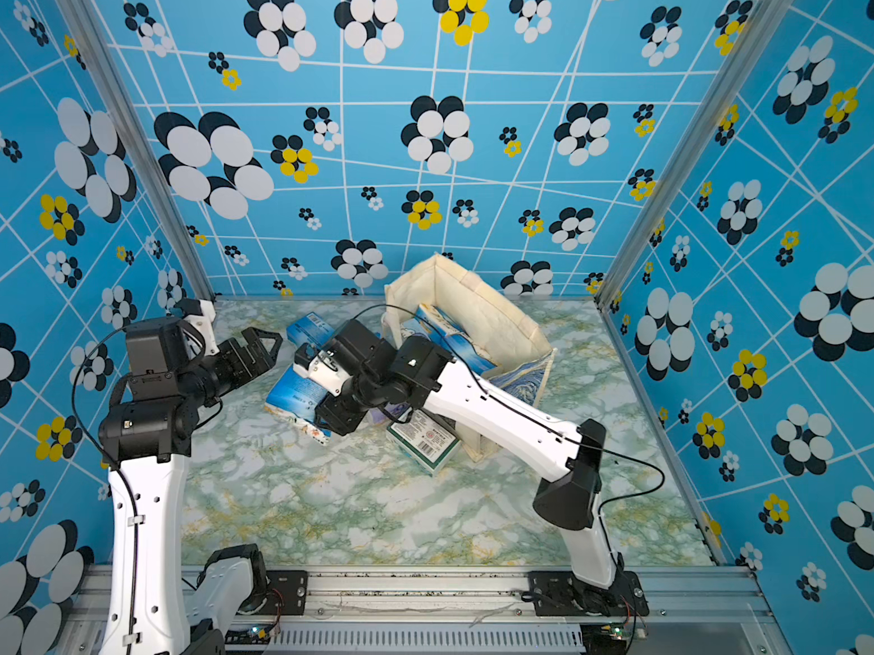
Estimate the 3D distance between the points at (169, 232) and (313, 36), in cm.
57.3
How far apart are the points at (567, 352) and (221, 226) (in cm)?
97.0
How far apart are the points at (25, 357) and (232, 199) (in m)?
0.561
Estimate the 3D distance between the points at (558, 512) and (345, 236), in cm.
83.8
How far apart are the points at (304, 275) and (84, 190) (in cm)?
55.9
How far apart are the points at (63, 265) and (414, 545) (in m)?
0.819
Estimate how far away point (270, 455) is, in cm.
92.4
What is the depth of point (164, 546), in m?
0.393
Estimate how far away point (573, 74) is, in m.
0.815
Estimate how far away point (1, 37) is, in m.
0.598
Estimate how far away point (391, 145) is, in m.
0.928
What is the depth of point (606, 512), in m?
0.843
